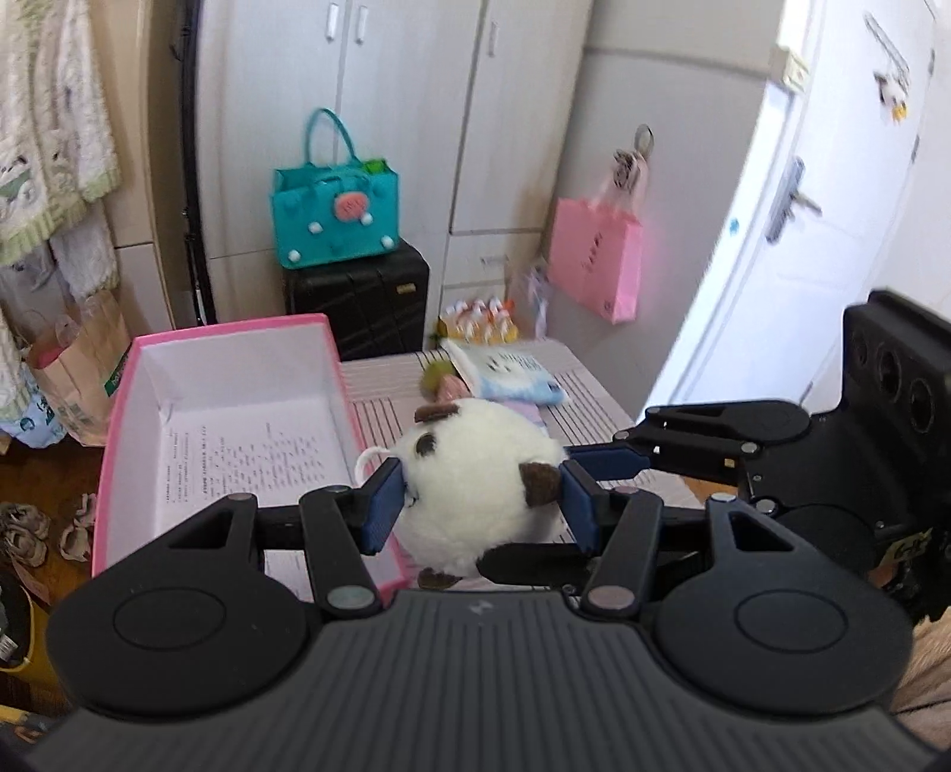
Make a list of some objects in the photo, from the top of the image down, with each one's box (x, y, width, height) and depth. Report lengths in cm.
- white wardrobe: [196, 0, 395, 324]; 103.6 cm
- white door: [452, 0, 139, 233]; 99.8 cm
- white door: [197, 0, 150, 259]; 75.4 cm
- white door: [341, 0, 140, 328]; 90.8 cm
- teal felt bag: [271, 108, 128, 160]; 89.9 cm
- pink gift bag: [547, 199, 96, 125]; 111.2 cm
- black suitcase: [283, 242, 146, 119]; 104.6 cm
- pink white box: [92, 314, 317, 286]; 41.1 cm
- white blue snack bag: [442, 340, 127, 65]; 49.1 cm
- green plush toy: [420, 359, 38, 38]; 49.2 cm

